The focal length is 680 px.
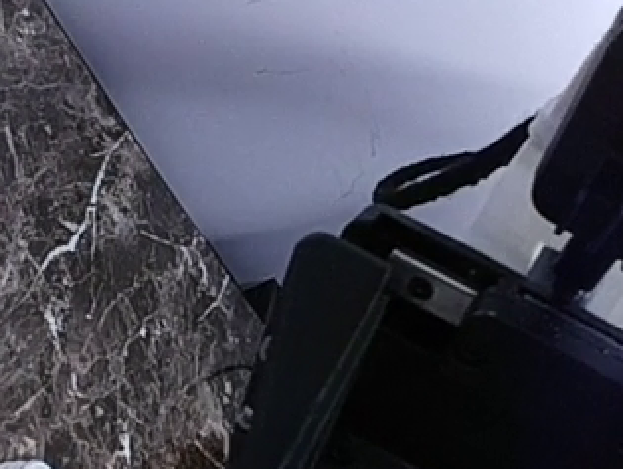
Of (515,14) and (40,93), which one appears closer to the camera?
(40,93)

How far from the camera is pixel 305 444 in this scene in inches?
4.38

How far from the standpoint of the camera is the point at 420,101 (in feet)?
2.058

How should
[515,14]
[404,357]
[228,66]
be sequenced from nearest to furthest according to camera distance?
[404,357]
[515,14]
[228,66]

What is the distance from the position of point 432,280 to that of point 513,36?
0.494 metres

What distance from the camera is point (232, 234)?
0.715 meters

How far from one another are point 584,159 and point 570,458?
0.233 feet

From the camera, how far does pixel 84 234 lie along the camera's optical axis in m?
0.465

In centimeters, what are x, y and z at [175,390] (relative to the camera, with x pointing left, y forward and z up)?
(10.3, 48.9, -11.4)

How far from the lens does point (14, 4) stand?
480 millimetres

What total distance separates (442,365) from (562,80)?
1.715 feet

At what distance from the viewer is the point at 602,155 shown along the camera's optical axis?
11.2 centimetres

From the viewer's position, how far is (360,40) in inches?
23.66

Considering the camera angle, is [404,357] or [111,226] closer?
[404,357]

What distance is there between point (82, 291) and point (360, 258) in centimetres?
34.1

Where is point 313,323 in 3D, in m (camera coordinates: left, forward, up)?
(0.000, 0.127, -0.017)

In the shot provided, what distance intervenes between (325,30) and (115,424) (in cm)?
38.1

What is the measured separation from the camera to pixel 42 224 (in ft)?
1.398

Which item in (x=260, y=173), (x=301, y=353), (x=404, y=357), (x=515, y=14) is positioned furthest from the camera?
(x=260, y=173)

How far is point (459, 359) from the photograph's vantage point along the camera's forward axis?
14.6 centimetres

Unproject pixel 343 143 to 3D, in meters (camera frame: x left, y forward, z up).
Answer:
(-0.030, 0.654, 0.088)

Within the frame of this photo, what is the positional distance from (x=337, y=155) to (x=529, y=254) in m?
0.478

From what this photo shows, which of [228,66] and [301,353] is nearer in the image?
[301,353]
